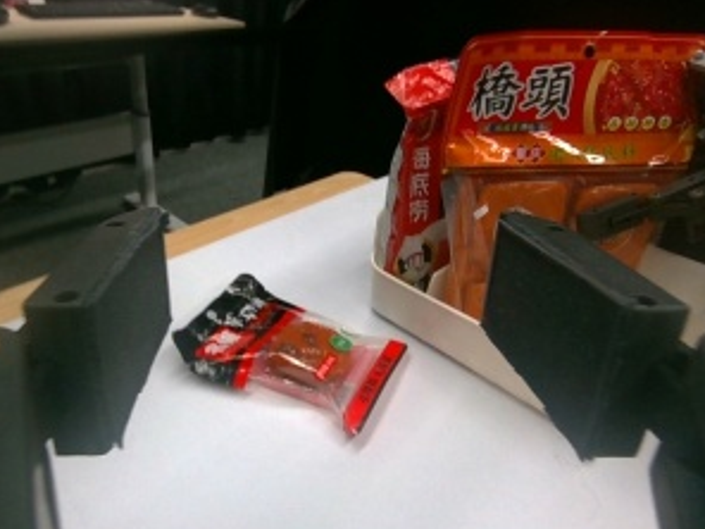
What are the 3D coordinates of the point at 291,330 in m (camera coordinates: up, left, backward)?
(-0.050, 0.047, -0.394)

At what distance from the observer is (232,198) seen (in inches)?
84.26

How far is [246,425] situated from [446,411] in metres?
0.140

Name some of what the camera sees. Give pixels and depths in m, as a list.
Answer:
- packet (291, 346): 0.374 m

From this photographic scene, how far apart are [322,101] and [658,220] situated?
1.333 metres

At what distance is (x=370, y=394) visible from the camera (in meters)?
0.357

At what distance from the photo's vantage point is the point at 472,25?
4.168 ft

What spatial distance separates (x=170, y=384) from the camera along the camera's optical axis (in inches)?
13.94

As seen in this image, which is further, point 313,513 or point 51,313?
point 313,513

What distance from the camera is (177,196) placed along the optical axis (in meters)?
2.108

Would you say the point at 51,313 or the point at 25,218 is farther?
the point at 25,218

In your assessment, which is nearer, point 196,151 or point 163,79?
point 163,79

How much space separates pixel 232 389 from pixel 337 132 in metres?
1.341

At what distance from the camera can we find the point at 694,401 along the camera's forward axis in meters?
0.072

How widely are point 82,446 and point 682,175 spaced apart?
1.386 ft

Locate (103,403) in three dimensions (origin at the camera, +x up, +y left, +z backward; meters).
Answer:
(-0.021, 0.037, -0.073)

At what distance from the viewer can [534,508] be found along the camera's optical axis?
31.3 centimetres

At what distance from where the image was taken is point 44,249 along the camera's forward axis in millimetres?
1669
